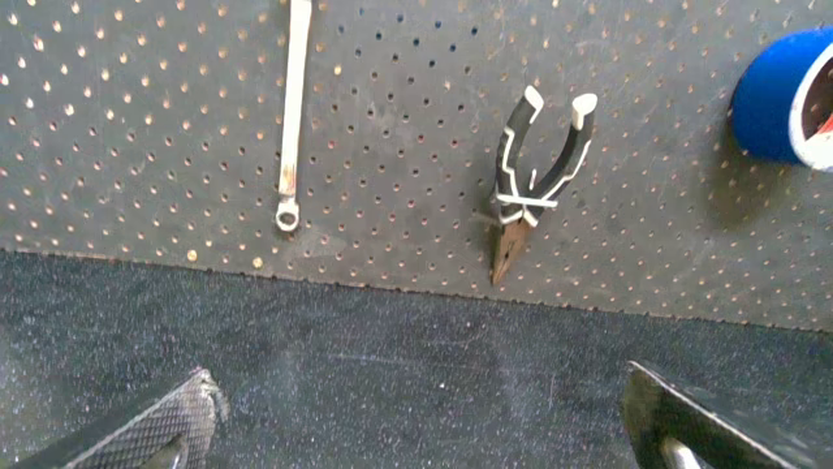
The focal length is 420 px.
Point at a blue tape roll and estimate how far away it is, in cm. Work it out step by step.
Pixel: (778, 77)
Edges: (782, 39), (782, 162)
Span in pixels = 162 - 39 = 123 px
Actual span ≈ 8.6 cm
Depth = focal length × actual span / span in pixels = 420 × 8.6 / 123 = 29.4 cm
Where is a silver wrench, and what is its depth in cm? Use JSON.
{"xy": [288, 215], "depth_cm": 34.7}
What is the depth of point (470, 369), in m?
0.317
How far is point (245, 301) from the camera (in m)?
0.339
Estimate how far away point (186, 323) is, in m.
0.311
